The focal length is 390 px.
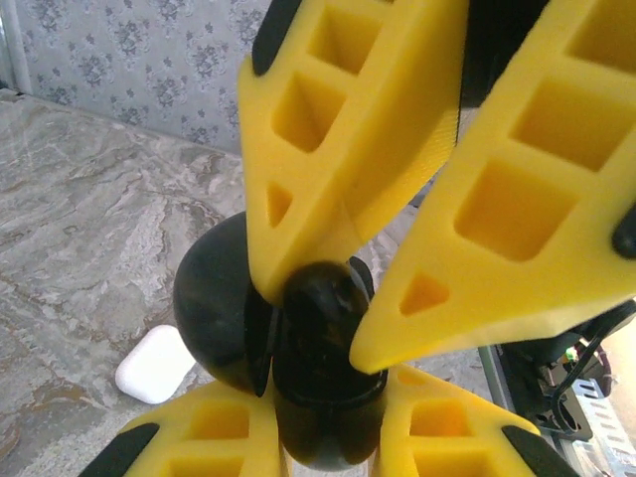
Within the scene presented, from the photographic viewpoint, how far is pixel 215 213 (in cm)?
46.8

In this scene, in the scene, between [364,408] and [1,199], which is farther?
[1,199]

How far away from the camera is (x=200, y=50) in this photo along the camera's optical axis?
1.885 ft

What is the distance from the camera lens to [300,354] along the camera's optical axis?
0.205 ft

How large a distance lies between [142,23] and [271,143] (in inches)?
24.91

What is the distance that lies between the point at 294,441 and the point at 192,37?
627mm

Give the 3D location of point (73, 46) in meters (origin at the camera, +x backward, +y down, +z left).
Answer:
(-0.585, -0.293, 0.379)

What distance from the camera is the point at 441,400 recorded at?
0.07 metres

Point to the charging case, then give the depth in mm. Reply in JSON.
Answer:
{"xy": [214, 307], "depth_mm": 61}

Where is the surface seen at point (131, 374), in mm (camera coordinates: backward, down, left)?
(-276, 96, 136)

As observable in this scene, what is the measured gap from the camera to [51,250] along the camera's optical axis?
0.36 meters

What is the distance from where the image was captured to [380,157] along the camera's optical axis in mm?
62

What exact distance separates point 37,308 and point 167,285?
10.2 cm

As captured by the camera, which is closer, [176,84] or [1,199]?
[1,199]

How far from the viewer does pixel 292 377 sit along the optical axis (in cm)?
6.2

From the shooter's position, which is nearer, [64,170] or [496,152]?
[496,152]

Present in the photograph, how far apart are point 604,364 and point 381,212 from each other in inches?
19.78

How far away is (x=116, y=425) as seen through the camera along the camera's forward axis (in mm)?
265
